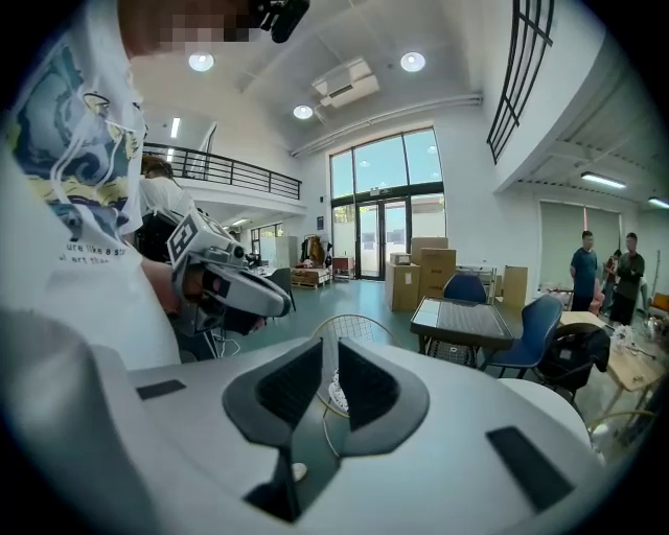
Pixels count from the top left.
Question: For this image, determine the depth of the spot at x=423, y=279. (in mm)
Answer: 2531 millimetres.

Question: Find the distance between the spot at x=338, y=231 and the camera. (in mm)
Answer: 5211 millimetres.

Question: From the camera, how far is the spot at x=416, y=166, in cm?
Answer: 354 centimetres.

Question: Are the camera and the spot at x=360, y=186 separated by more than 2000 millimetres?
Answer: Yep.

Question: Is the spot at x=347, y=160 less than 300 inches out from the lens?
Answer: Yep.

